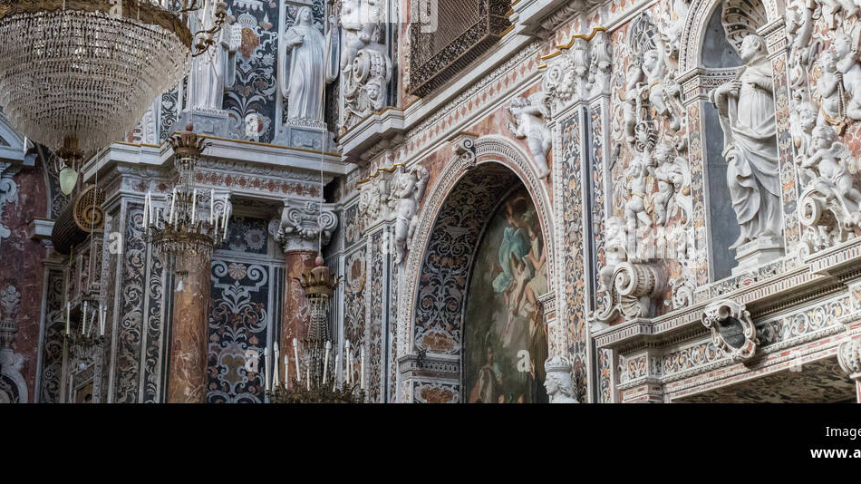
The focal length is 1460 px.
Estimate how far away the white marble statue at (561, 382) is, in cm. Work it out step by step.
Edge pixels: (556, 355), (563, 403)
Real size ≈ 34.3 cm
Size in the image = sqrt((563 - 556)^2 + (403 - 355)^2) = 49 px
Depth = focal length * real size / size in the image = 1460 * 34.3 / 49 = 1022.0 cm
